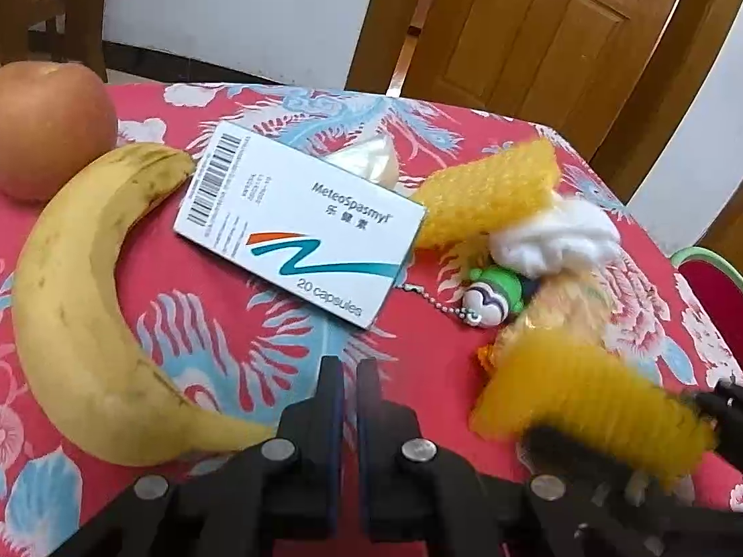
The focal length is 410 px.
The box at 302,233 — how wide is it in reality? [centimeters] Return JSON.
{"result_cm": 5}

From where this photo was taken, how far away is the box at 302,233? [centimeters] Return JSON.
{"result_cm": 15}

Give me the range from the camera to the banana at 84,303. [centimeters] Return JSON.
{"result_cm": 10}

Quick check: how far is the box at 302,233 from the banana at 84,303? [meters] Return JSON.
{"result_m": 0.08}

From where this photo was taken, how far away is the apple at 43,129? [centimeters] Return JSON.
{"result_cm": 13}

